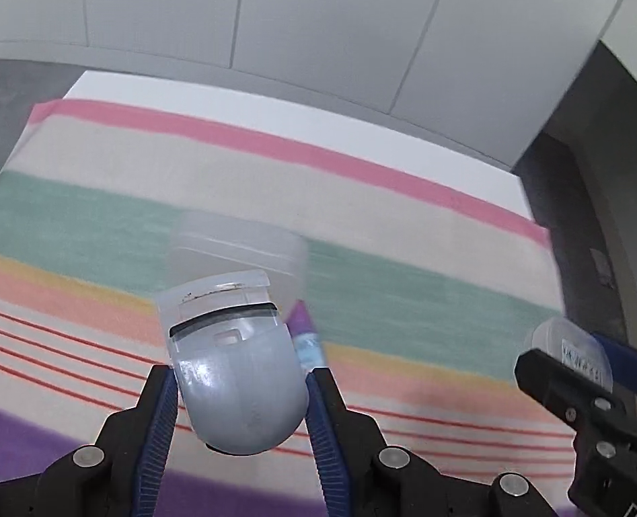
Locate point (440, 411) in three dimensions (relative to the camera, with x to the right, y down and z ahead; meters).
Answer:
(0.095, 0.111, 0.284)

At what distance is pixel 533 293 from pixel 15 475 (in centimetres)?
45.9

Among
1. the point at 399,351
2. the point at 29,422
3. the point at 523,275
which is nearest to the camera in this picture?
the point at 29,422

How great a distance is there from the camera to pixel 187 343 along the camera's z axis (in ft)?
0.384

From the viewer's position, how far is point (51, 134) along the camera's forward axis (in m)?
0.319

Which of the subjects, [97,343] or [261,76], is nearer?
[97,343]

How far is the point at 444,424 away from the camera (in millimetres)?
279

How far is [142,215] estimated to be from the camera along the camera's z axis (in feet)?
0.986

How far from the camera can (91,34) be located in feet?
3.219

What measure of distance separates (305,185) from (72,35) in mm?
1141

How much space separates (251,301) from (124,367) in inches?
6.29

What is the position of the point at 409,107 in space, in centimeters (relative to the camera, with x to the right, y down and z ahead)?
(27.2, -42.7, 111.1)

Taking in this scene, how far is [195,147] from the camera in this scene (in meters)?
0.355

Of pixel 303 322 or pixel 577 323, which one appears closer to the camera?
pixel 303 322

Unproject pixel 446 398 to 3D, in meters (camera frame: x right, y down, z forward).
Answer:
(0.100, 0.103, 0.291)

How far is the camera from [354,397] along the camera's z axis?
0.891ft

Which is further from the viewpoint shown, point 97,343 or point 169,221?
point 169,221

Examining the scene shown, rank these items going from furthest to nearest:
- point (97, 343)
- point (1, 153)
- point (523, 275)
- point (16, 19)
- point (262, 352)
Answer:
point (16, 19)
point (1, 153)
point (523, 275)
point (97, 343)
point (262, 352)

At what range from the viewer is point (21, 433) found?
18.9 centimetres

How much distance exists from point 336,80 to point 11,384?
3.527 feet

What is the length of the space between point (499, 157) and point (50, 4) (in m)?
1.453

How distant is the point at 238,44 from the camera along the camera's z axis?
1.012m

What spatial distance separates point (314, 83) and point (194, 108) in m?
0.794
